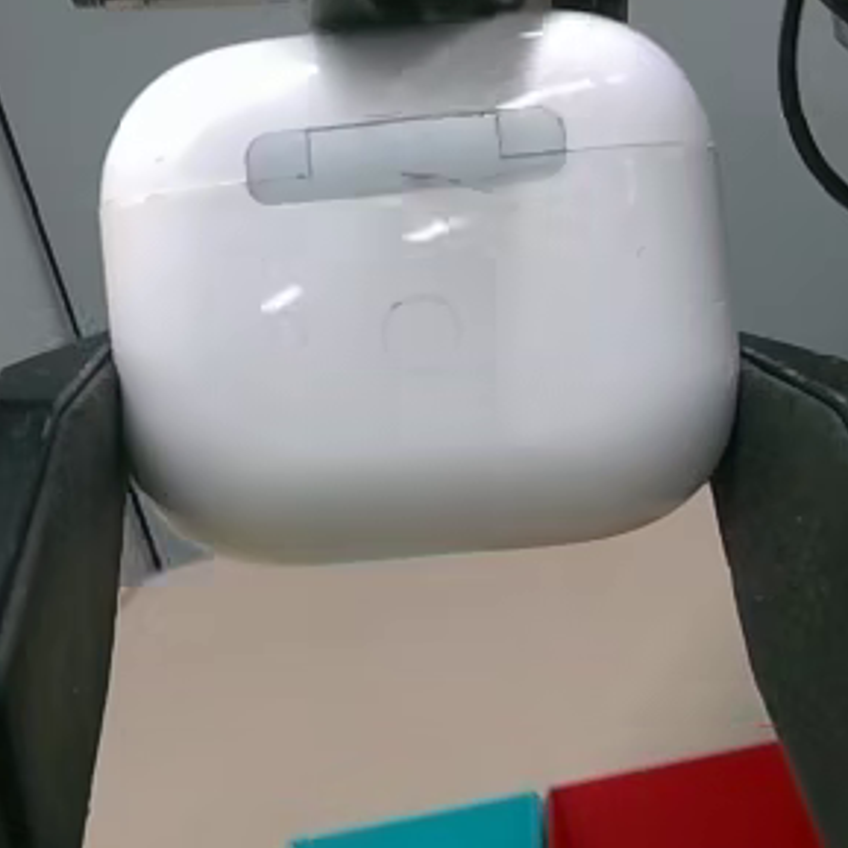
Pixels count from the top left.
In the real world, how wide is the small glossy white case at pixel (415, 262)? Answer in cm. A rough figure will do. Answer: Approx. 5 cm
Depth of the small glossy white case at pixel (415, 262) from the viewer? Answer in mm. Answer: Approx. 89 mm
